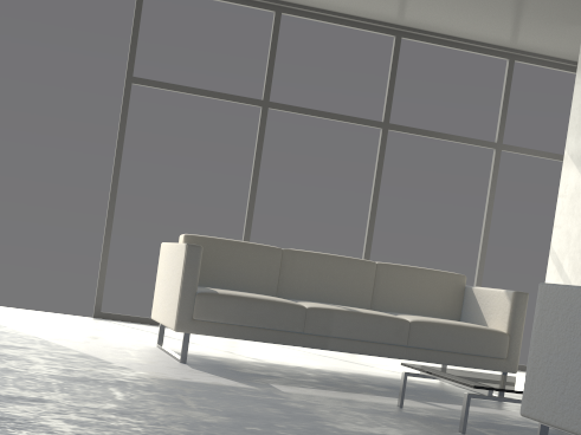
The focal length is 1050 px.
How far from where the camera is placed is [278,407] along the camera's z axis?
3.96 meters

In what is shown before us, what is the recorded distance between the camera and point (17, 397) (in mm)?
3254

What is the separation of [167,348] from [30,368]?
1687mm

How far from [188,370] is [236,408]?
1.12 metres

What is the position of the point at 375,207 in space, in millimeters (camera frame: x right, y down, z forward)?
(652, -73, 8122)

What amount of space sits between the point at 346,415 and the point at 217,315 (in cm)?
133

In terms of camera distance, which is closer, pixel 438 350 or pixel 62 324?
pixel 438 350

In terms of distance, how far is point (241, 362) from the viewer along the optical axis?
5662 millimetres

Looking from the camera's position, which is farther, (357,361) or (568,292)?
(357,361)

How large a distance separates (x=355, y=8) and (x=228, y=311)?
340 cm

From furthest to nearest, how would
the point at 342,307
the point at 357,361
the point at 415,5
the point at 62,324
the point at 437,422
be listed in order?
1. the point at 415,5
2. the point at 357,361
3. the point at 62,324
4. the point at 342,307
5. the point at 437,422

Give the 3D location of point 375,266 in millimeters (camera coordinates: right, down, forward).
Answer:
(488, 284, 6048)

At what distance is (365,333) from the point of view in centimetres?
537

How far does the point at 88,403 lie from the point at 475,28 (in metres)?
5.40

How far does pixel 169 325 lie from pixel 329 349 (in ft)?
2.70

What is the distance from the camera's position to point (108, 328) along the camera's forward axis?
678 centimetres

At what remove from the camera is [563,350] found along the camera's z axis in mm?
3213

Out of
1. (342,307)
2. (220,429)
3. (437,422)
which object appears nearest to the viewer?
(220,429)

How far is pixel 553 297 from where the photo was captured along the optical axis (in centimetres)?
333

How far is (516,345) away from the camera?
562cm

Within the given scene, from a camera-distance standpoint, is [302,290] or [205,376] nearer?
[205,376]

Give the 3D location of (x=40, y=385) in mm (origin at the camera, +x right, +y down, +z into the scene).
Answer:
(-872, 587, 3600)

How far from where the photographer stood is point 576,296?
320cm
